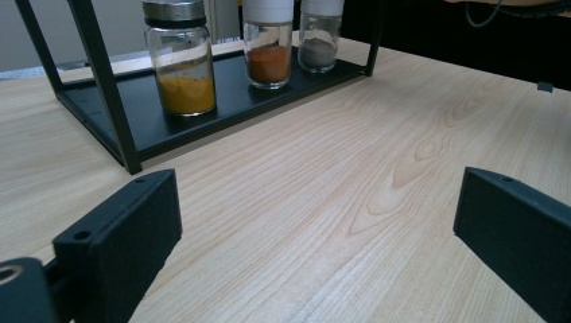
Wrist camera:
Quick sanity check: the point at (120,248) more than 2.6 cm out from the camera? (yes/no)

yes

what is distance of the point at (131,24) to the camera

About 141.9 cm from the camera.

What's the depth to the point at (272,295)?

Maybe 16.5 cm.

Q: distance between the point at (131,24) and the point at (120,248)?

Approximately 168.4 cm.

